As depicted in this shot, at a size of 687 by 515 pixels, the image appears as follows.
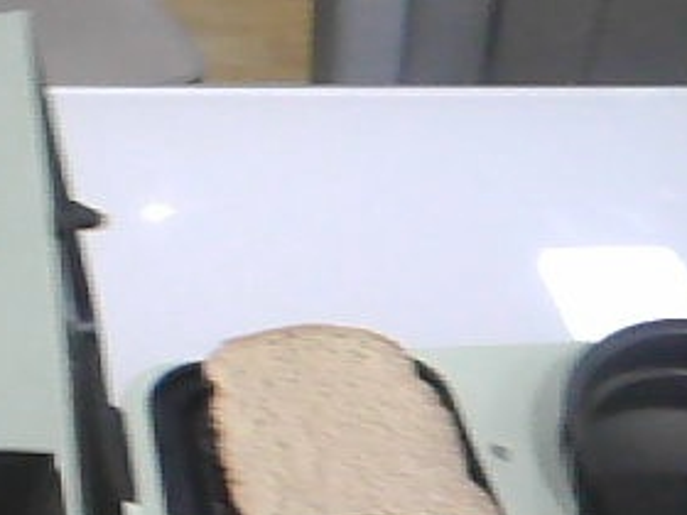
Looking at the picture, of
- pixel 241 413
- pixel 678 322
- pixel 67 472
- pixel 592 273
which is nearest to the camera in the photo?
pixel 67 472

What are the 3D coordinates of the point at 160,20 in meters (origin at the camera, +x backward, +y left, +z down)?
(-1.517, 0.231, -0.299)

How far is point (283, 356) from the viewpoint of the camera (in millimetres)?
526

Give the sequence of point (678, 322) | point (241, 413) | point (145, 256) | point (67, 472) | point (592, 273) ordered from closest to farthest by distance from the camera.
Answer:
point (67, 472) → point (241, 413) → point (678, 322) → point (145, 256) → point (592, 273)

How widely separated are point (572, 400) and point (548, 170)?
319 millimetres

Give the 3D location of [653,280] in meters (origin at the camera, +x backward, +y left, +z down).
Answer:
(-0.738, -0.189, 0.014)

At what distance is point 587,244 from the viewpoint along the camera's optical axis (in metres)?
0.757

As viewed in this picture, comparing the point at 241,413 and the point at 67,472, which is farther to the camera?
the point at 241,413

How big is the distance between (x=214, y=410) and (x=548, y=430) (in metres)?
0.151

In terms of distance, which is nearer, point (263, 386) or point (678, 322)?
point (263, 386)

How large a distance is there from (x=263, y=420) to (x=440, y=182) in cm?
32.6

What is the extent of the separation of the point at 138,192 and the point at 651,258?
32.1 cm

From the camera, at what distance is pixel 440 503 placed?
476mm

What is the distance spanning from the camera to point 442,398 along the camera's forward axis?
541 millimetres

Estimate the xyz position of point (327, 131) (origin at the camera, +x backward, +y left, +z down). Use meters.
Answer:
(-0.815, 0.011, -0.086)

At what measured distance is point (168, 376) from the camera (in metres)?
0.529

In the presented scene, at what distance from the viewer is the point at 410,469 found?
0.487 metres

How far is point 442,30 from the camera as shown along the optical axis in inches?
54.42

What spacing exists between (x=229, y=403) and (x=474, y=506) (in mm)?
109

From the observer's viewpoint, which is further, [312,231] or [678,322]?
[312,231]

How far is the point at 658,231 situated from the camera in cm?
78.2

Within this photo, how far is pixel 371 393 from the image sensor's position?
51.6cm

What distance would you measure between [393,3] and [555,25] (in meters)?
0.204
